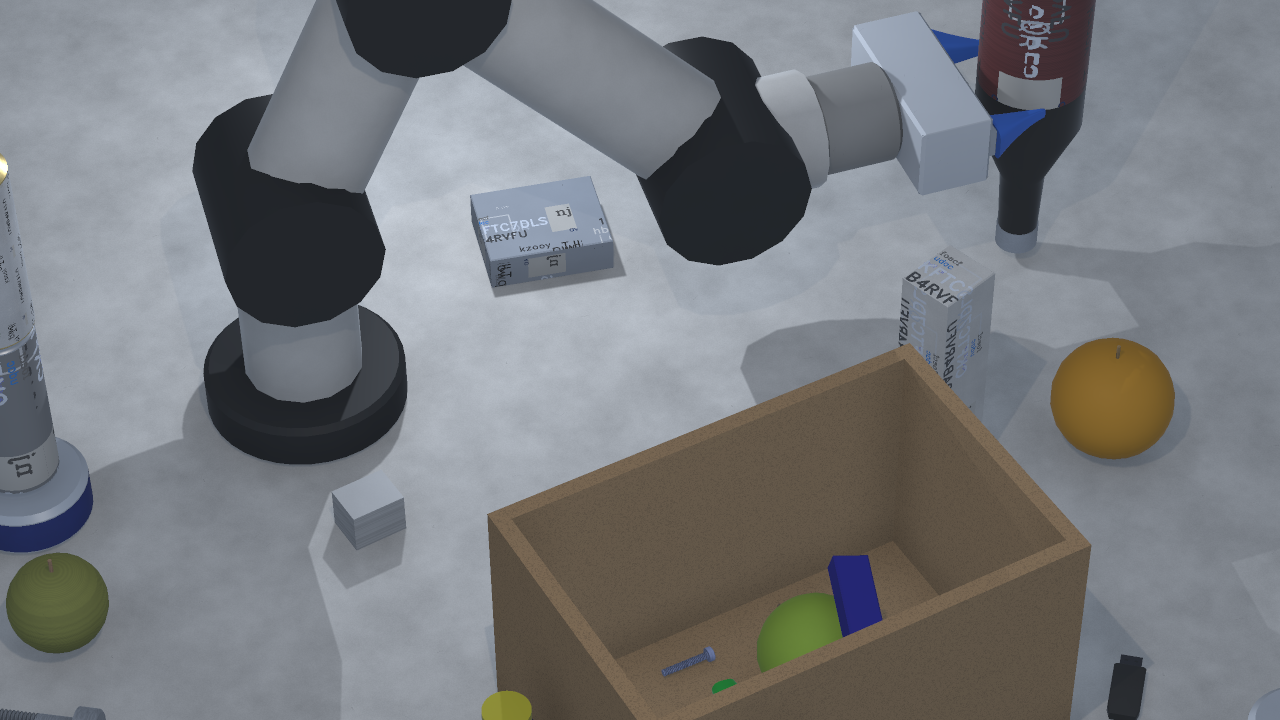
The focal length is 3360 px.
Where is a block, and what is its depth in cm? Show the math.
Pixel: (369, 509)
Endpoints: (336, 524), (401, 495)
Apparent size = sqrt((401 - 336)^2 + (524 - 495)^2) = 71 px
Real size: about 4.8 cm
Distance = focal length * real size / apparent size = 3360 * 4.8 / 71 = 227.2 cm
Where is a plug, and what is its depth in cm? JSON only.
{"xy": [1126, 689], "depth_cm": 212.2}
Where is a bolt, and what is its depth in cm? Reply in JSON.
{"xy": [690, 661], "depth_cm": 214.0}
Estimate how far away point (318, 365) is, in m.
2.256
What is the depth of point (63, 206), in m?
2.476
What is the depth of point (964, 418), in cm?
206.8
